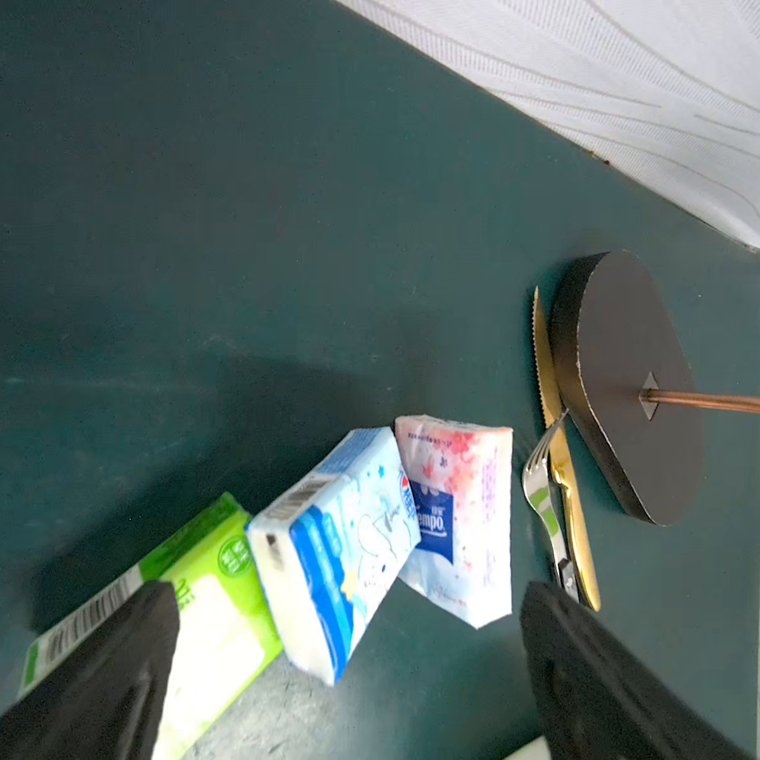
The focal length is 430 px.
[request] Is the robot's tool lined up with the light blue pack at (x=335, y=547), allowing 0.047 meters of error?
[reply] yes
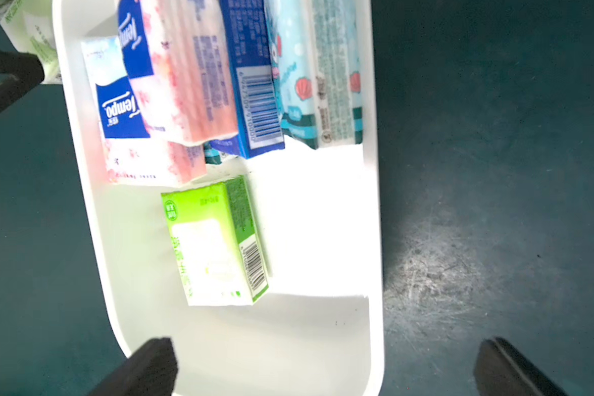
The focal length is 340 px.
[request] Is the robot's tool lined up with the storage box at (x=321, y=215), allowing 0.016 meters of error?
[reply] no
